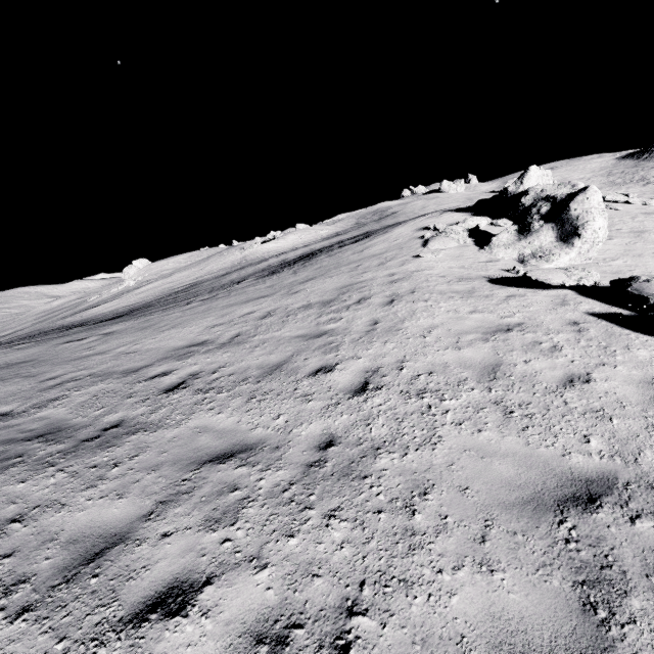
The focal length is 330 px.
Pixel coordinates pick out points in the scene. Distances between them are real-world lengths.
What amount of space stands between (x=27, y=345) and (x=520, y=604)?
75.9 feet

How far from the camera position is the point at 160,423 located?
5.76 meters

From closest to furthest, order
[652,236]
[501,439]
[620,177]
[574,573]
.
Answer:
[574,573] → [501,439] → [652,236] → [620,177]

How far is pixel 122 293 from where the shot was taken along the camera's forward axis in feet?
154

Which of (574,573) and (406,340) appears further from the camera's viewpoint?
(406,340)

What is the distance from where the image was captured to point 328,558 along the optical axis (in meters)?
2.93

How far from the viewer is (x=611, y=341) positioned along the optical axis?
19.4 feet

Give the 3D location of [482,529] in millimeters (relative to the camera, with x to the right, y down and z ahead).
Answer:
(1435, 1868, 3012)

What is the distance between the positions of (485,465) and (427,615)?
1.81 meters

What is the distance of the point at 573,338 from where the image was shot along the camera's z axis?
6.17 meters

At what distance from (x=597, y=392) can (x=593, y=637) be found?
135 inches

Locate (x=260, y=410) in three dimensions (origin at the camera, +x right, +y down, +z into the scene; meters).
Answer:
(-1.14, 1.42, 5.56)

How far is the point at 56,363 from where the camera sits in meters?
10.9

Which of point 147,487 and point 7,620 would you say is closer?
point 7,620

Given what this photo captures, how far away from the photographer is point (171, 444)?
5.07 meters

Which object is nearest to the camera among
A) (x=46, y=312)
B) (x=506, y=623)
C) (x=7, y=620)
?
(x=506, y=623)

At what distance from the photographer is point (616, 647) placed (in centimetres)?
212

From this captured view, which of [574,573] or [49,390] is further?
[49,390]

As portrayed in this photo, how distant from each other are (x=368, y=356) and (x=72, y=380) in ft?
26.0

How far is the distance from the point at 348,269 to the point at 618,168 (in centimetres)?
8991

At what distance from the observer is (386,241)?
1769 centimetres

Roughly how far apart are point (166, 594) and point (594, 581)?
136 inches

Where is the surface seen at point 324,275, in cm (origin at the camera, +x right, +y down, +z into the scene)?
(-11, -226, 1434)
